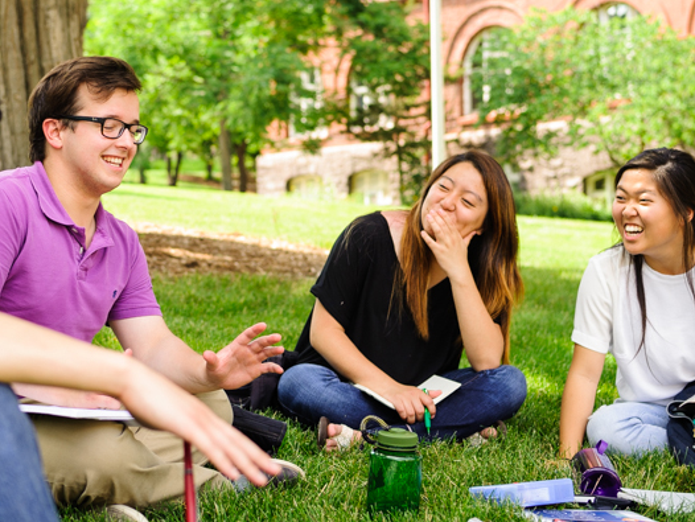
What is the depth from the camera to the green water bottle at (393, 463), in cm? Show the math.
Edge pixels: (393, 427), (392, 510)
Real span across the line of sight ≈ 27.5 cm
Span in the image = √((393 - 392)² + (510 - 427)²) = 83 px
Focal length ≈ 970 px
Depth = focal length · real span / span in the image = 970 · 27.5 / 83 = 321.4 cm
